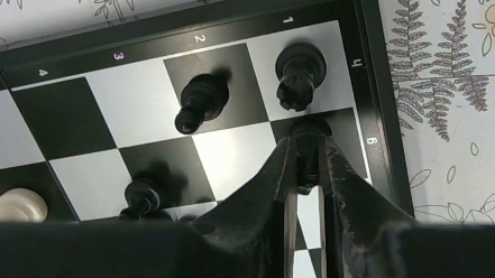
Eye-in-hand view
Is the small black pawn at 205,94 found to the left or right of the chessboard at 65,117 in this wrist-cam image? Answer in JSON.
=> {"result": "right"}
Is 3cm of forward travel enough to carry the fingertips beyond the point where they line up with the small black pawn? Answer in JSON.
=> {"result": true}
